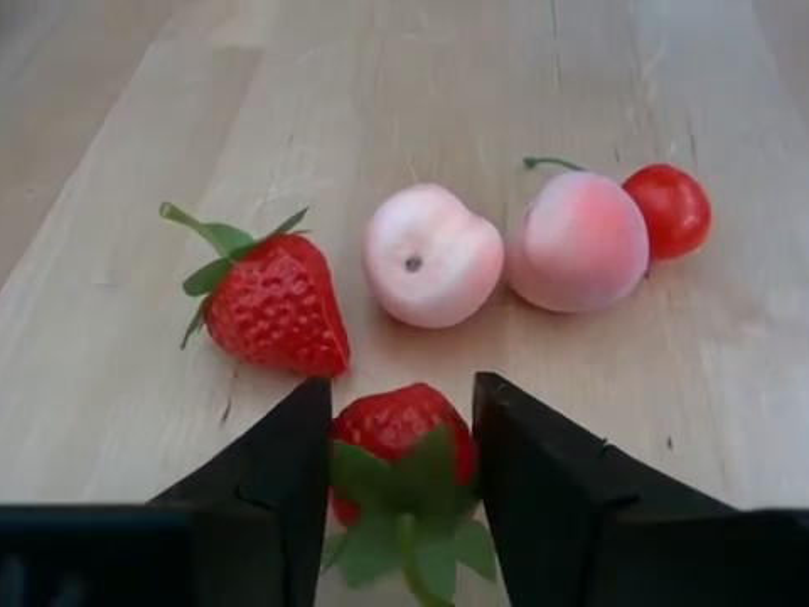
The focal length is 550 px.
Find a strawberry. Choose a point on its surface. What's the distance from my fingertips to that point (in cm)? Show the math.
Where the fingertips would meet: at (402, 404), depth ≈ 11.0 cm
Strawberry: at (405, 456), depth ≈ 9.1 cm
Ahead = object depth - fingertip depth = 9.1 - 11.0 = -1.9 cm
Right of the fingertips ≈ -0.1 cm
Down from the fingertips ≈ 0.5 cm
Straight-line distance = √(ahead² + right² + down²) = √((-1.9)² + (-0.1)² + 0.5²) = 2.0 cm
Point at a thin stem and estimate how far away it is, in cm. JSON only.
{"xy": [533, 161], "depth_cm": 17.1}
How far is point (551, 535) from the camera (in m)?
0.069
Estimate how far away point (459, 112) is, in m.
0.186
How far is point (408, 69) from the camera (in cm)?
20.1
